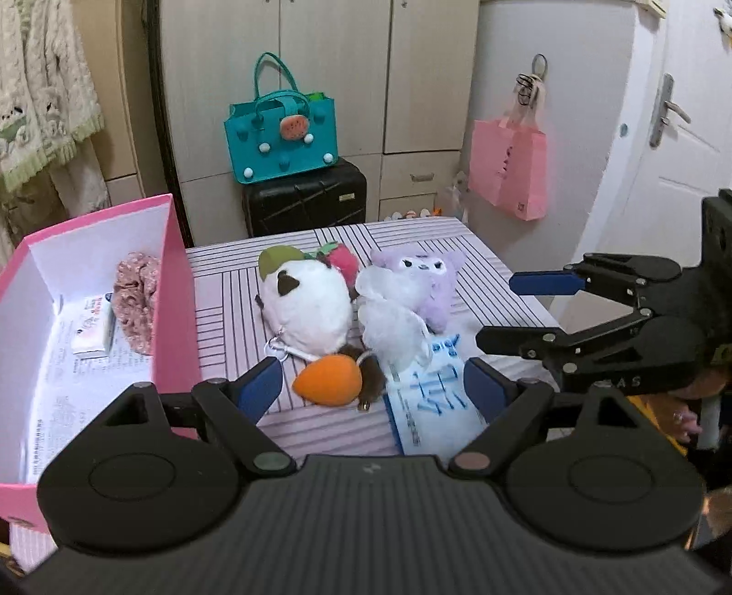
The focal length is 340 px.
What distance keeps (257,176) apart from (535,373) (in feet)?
2.62

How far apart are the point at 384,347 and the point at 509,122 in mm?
931

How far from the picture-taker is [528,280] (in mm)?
224

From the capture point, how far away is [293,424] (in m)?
0.23

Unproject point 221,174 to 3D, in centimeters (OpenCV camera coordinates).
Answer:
(-45.2, -33.2, 93.9)

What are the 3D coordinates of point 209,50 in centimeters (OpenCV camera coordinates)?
(-43.4, -63.2, 69.5)

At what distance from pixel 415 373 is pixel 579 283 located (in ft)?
0.46

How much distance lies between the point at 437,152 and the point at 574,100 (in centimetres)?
59.0

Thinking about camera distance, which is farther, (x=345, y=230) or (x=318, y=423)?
(x=345, y=230)

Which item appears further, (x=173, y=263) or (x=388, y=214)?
(x=388, y=214)

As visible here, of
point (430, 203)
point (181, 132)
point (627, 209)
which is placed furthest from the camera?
point (430, 203)

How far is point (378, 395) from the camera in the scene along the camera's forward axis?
254 millimetres

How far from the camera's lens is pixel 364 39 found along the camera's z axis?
83.9cm

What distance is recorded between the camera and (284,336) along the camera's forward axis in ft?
0.87

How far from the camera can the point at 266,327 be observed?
1.011 feet

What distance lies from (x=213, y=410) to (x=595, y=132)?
2.980 ft

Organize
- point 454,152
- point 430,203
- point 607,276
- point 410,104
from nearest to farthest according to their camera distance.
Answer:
point 607,276, point 410,104, point 454,152, point 430,203

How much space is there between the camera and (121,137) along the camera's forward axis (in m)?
0.81

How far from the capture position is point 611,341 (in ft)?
0.46

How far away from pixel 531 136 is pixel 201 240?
105.8 centimetres

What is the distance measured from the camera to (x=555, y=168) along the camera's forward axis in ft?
2.62

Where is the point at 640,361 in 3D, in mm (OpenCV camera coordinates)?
(121, 35, 113)

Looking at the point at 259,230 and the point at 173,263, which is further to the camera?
the point at 259,230
